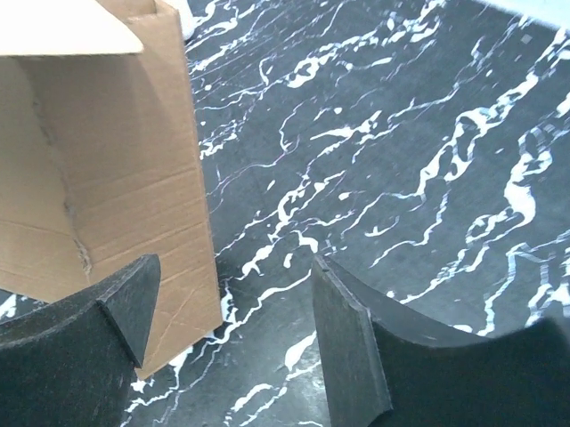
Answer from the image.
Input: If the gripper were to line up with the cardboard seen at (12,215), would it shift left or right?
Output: Pretty sure it's left.
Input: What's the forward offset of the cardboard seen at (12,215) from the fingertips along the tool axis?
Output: Close to 0.145 meters.
